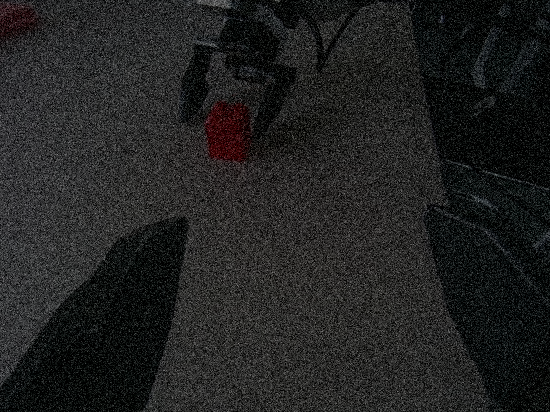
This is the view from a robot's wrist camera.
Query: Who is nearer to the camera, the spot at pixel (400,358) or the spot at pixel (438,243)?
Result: spot at pixel (438,243)
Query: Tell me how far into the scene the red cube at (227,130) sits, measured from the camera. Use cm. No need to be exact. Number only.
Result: 28
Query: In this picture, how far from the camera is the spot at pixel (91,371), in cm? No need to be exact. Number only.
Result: 6
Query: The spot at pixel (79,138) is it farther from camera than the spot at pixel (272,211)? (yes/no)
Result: Yes
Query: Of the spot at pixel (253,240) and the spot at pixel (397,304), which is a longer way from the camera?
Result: spot at pixel (253,240)
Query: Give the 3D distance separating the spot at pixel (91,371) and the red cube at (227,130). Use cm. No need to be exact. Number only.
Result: 24
